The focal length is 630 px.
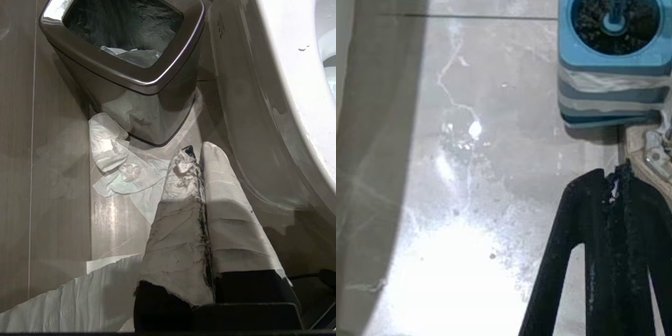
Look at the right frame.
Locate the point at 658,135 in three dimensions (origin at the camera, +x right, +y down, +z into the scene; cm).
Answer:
(14.3, -3.0, 59.8)

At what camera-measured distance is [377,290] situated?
0.598m

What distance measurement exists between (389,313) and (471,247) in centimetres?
9.9

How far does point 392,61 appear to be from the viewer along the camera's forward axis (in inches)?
26.17

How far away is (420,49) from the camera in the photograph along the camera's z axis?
66.9cm

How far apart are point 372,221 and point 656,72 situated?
29.9 cm

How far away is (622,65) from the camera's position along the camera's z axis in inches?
20.28

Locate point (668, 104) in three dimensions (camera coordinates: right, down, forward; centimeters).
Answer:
(14.2, -5.5, 55.7)

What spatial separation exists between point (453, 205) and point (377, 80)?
0.491 ft

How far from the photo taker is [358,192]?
626 millimetres

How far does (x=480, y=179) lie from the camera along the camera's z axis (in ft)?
2.081

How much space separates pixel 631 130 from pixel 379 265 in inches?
10.75

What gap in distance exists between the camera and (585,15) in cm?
52.4

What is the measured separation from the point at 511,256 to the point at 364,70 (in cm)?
24.1

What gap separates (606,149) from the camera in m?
0.647

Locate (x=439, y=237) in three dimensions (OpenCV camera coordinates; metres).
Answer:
(-0.065, 0.069, 0.615)

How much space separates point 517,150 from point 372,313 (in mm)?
213

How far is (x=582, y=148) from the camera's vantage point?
649 millimetres
